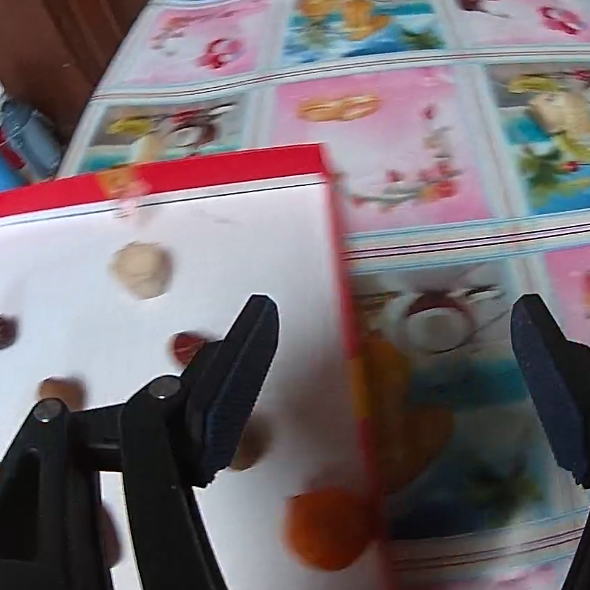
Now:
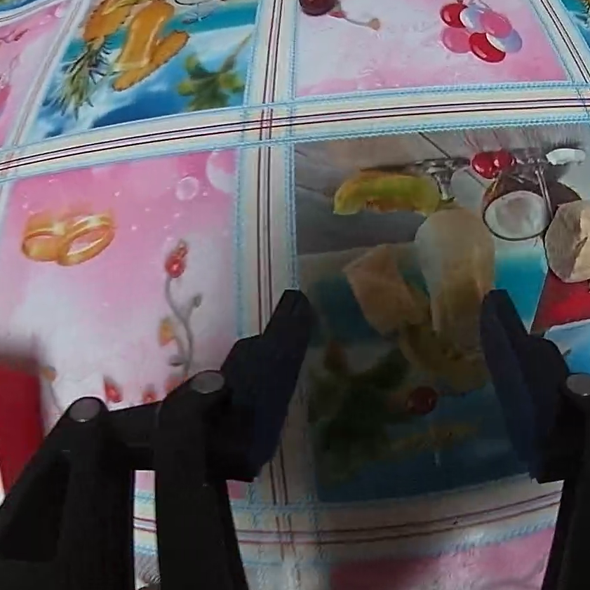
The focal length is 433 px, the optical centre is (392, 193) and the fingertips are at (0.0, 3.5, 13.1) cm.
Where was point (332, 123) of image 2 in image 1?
[500, 56]
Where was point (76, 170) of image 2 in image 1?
[338, 77]
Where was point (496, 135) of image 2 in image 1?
[583, 64]
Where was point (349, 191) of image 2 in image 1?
[516, 83]
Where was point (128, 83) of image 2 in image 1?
[359, 37]
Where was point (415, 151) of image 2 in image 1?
[545, 69]
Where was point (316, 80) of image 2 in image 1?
[483, 39]
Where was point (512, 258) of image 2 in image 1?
out of view
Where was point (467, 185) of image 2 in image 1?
[573, 83]
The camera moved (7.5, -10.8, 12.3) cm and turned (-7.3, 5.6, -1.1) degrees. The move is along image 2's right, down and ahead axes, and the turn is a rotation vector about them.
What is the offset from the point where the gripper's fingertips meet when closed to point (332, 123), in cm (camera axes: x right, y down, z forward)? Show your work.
Match in image 1: (500, 56)
Lens distortion: too large to triangulate
Estimated depth ≈ 16.6 cm
Right of the camera = (x − centre x) × depth ÷ focal length = (332 − 392) × 16.6 ÷ 433 = -2.3 cm
Down from the camera = (y − centre y) × depth ÷ focal length = (123 − 193) × 16.6 ÷ 433 = -2.7 cm
Offset = (right, down, depth) − fingertips = (-2.3, -2.7, 16.6) − (0.0, 3.5, 13.1) = (-2.3, -6.2, 3.5) cm
Would closing now pinch that exact spot? no
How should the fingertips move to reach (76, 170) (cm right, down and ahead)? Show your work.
Match in image 1: (338, 77)
Lens distortion: too large to triangulate
Estimated depth ≈ 15.2 cm
Right of the camera ≈ -13.9 cm
Down from the camera ≈ -1.0 cm
Offset = (right, down, depth) − fingertips = (-13.9, -1.0, 15.2) − (0.0, 3.5, 13.1) = (-13.9, -4.5, 2.1) cm
Would closing now pinch that exact spot? no
